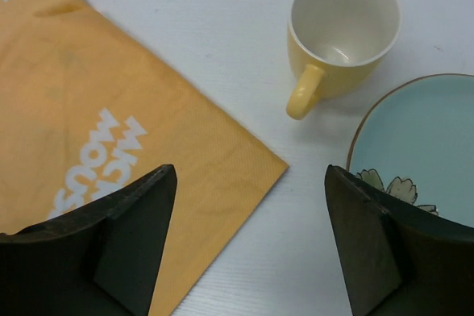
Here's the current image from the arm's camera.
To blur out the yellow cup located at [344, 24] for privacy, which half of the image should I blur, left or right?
right
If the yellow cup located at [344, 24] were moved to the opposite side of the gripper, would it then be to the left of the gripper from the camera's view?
yes
